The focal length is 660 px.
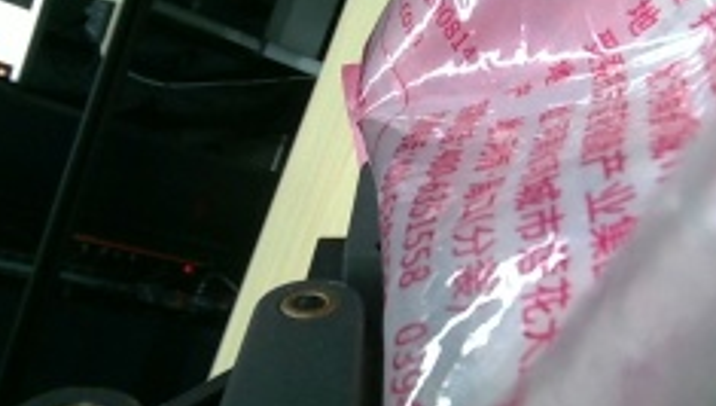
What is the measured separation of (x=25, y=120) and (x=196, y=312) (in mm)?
663

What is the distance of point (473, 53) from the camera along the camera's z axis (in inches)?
4.51

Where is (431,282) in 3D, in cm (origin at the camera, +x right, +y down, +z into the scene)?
(0.9, 1.0, 8.4)

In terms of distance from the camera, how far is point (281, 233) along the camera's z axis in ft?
1.727

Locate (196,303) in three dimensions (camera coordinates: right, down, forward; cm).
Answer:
(-39.0, 24.7, 167.7)

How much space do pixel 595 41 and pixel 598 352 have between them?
0.051 meters

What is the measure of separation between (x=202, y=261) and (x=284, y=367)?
5.626ft

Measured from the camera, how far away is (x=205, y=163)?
1671 mm

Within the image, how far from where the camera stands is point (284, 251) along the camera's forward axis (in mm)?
508

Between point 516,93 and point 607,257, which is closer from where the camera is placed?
point 607,257

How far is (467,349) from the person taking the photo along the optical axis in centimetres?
7.5

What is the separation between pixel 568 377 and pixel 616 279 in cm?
1.1

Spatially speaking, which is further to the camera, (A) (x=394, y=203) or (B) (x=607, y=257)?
(A) (x=394, y=203)

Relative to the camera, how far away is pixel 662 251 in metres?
0.063

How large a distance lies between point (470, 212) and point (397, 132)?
0.035 meters

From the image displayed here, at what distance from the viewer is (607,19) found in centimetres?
9.4

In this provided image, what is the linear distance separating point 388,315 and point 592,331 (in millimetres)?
29

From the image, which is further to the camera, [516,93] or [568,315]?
[516,93]

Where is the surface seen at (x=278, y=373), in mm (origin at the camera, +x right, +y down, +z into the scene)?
(-8, 17, 68)

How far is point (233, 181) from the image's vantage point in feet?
5.589

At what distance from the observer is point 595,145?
0.083 meters
